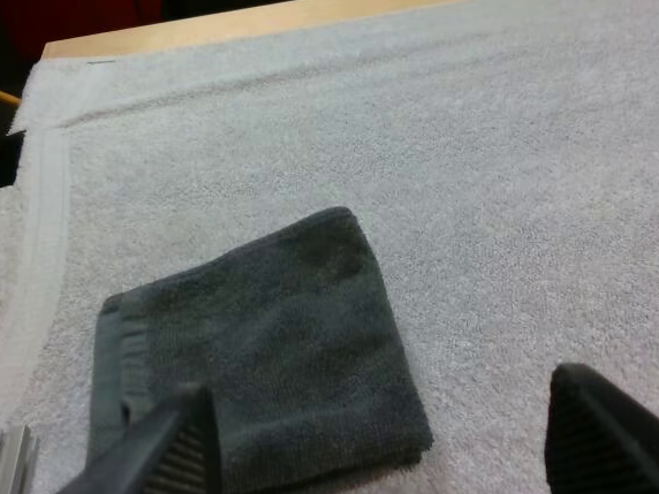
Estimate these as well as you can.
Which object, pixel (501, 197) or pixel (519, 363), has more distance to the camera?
pixel (501, 197)
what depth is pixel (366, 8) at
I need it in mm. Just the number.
514
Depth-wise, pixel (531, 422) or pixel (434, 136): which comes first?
pixel (531, 422)
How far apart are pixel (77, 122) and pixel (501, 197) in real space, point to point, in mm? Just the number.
283
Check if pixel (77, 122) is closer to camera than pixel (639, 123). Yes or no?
No.
